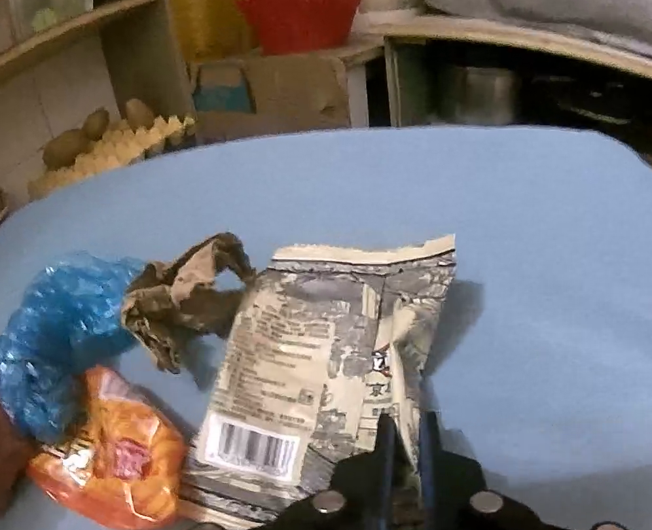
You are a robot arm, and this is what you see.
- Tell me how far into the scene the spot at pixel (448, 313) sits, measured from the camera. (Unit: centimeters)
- The depth is 16.4 centimeters.
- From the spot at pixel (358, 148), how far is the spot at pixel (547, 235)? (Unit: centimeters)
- 15.8 centimeters or so.
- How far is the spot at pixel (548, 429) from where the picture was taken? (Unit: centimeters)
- 11.4 centimeters from the camera.
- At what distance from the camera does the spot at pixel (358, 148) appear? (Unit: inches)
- The camera is 11.7 inches from the spot at pixel (358, 148).
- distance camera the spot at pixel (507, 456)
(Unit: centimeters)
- It's 11.1 centimeters away.
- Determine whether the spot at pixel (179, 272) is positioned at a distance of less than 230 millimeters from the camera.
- yes
